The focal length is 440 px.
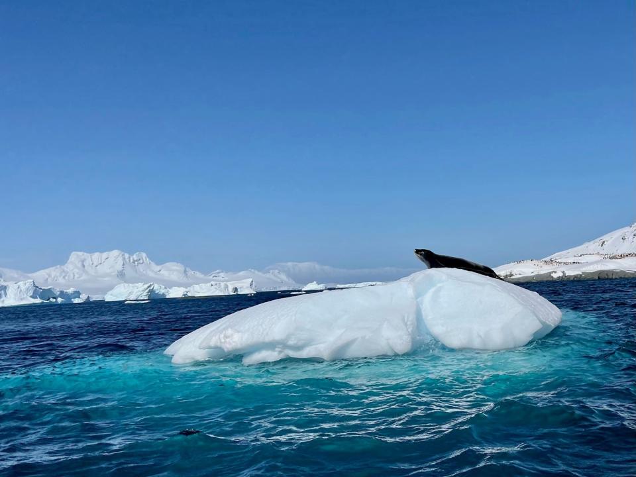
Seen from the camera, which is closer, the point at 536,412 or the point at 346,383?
the point at 536,412

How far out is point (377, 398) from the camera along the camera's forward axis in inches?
309

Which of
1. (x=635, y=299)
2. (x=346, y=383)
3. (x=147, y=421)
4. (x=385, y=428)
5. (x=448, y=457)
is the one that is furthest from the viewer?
(x=635, y=299)

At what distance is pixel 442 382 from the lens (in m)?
8.65

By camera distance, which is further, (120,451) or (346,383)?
(346,383)

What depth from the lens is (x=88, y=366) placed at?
1339cm

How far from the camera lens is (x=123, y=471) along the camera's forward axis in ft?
18.0

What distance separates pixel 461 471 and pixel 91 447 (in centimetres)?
524

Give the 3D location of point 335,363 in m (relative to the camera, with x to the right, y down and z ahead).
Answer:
(0.44, 3.10, 10.84)

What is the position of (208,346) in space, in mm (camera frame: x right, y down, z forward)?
(-3024, 2969, 12055)

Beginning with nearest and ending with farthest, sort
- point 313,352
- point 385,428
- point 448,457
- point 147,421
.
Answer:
point 448,457 → point 385,428 → point 147,421 → point 313,352

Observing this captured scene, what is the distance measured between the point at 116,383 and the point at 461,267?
1533 centimetres

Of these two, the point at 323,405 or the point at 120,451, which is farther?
the point at 323,405

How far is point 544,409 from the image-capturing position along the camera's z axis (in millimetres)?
6750

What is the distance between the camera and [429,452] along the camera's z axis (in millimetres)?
5477

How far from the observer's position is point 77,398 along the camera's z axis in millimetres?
9641

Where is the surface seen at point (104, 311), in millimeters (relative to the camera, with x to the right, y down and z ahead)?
(-27010, 9255, 55250)

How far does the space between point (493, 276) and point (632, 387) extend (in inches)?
437

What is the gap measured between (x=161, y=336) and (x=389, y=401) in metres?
15.6

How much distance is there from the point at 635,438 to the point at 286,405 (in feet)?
16.9

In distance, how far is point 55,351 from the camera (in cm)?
1786

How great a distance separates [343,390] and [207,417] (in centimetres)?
259

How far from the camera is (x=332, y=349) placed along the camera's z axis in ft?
35.8
